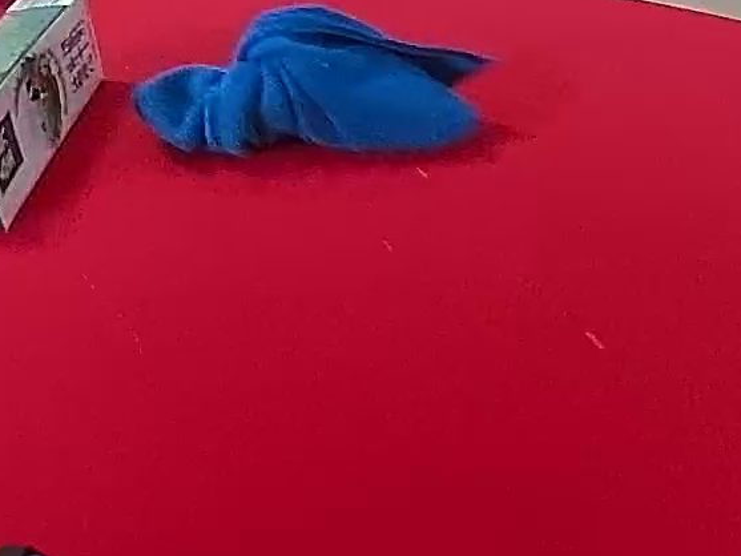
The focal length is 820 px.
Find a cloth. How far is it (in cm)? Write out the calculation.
Location: (310, 80)
Opposite edges: (309, 5), (311, 146)
Apparent span = sqrt((311 - 309)^2 + (146 - 5)^2) = 141 px
Real span ≈ 5.7 cm
Distance = focal length * real span / apparent span = 820 * 5.7 / 141 = 33.1 cm
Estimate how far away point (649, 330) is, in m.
0.257
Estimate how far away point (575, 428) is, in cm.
23.0
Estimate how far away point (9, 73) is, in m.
0.302
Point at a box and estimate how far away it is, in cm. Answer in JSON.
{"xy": [4, 133], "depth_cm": 30.2}
